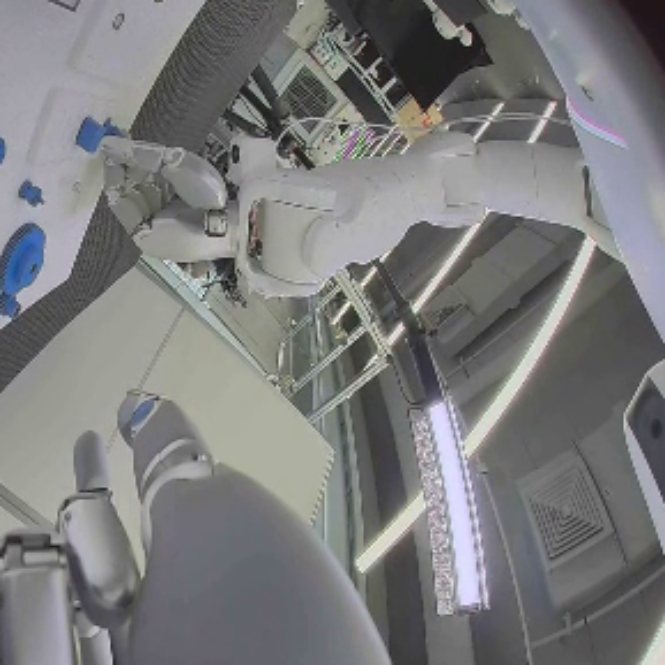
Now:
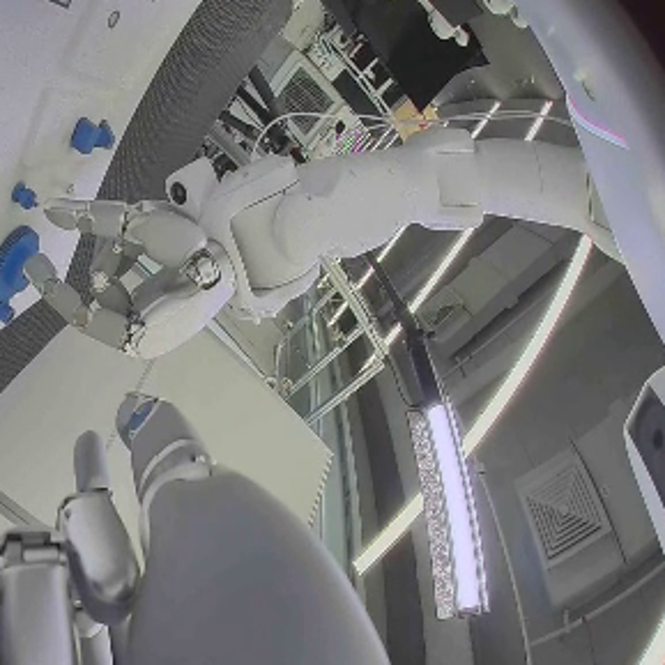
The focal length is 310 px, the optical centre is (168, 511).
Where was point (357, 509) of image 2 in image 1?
[360, 508]
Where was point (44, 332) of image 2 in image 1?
[49, 327]
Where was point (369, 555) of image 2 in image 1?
[370, 554]
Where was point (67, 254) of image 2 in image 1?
[72, 251]
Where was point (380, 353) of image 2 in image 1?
[383, 351]
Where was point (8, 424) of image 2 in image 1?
[11, 420]
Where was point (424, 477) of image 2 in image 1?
[425, 472]
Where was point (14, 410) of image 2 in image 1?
[18, 406]
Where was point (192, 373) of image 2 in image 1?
[194, 371]
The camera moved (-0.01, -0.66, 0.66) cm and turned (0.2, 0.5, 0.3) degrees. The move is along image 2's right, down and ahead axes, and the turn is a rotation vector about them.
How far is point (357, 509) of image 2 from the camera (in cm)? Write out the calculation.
Same point in image 1: (360, 508)
Lens distortion: too large to triangulate
Estimated depth ≈ 203.2 cm
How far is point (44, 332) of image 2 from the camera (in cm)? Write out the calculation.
Same point in image 1: (49, 327)
Lens distortion: too large to triangulate
Estimated depth ≈ 47.4 cm
